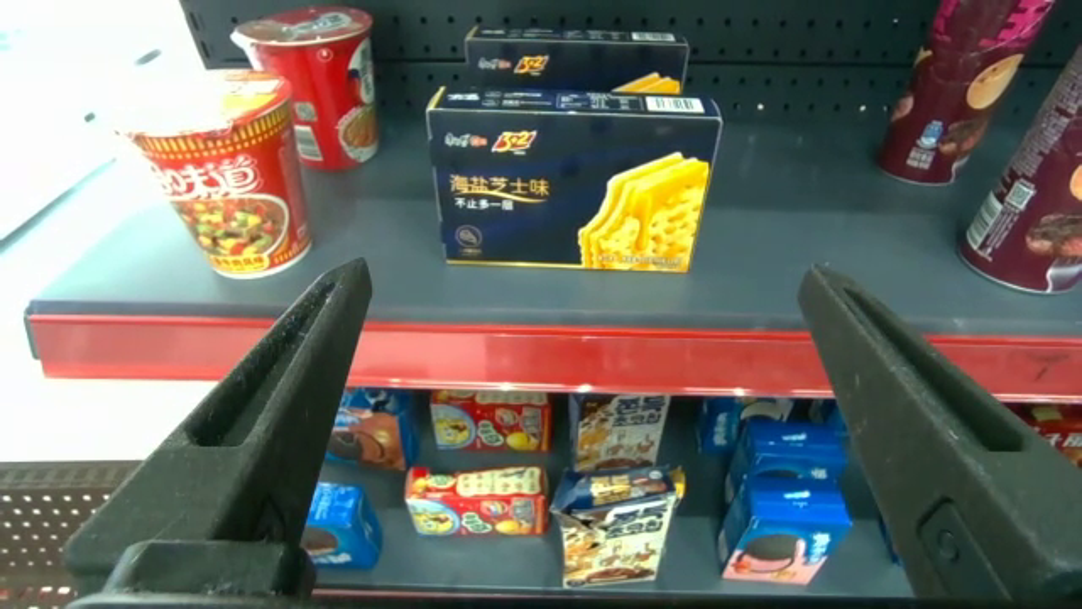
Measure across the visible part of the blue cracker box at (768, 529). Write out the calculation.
Real size: about 11.6 cm
Opposite edges: (723, 528), (846, 533)
Apparent size = sqrt((846 - 723)^2 + (533 - 528)^2) = 123 px
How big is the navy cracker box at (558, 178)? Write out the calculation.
Real size: about 15.1 cm
Opposite edges: (436, 174), (708, 185)
Apparent size = sqrt((708 - 436)^2 + (185 - 174)^2) = 272 px
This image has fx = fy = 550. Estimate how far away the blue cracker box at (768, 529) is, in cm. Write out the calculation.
Depth = focal length * real size / apparent size = 550 * 11.6 / 123 = 51.9 cm
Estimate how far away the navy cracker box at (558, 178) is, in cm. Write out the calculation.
Depth = focal length * real size / apparent size = 550 * 15.1 / 272 = 30.5 cm
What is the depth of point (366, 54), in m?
0.412
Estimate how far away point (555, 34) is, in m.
0.394
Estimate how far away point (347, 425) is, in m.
0.648
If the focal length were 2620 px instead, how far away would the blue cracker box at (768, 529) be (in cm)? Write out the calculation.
Depth = focal length * real size / apparent size = 2620 * 11.6 / 123 = 247.1 cm
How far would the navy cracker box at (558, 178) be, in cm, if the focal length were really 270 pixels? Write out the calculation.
Depth = focal length * real size / apparent size = 270 * 15.1 / 272 = 15.0 cm
